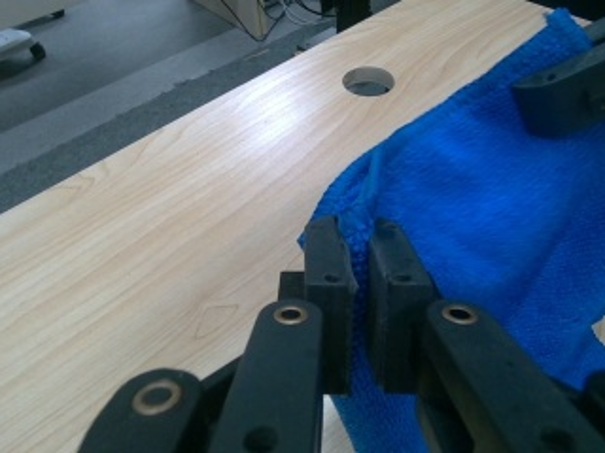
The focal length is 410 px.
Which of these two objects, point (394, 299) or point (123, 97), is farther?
point (123, 97)

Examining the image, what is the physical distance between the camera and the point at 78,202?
12.40 inches

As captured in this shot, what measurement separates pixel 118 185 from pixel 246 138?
110 mm

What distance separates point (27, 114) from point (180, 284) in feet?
4.726

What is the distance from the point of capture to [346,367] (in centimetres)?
7.8

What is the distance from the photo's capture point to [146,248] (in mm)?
285

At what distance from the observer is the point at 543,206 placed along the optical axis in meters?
0.139

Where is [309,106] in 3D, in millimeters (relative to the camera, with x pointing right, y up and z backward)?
(6, 109, -372)

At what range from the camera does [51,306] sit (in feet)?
0.857

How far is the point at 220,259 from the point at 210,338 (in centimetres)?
5.6

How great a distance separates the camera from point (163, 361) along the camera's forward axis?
235 mm

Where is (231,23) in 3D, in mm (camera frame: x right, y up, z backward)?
(-291, 836, -1683)

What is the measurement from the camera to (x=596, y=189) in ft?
0.478

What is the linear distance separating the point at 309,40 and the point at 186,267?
58.98 inches

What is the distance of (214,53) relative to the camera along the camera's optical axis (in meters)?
1.545

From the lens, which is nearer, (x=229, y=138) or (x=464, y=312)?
(x=464, y=312)

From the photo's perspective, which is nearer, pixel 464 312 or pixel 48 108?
pixel 464 312

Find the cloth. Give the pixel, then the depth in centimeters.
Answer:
[511,206], 13.4 centimeters
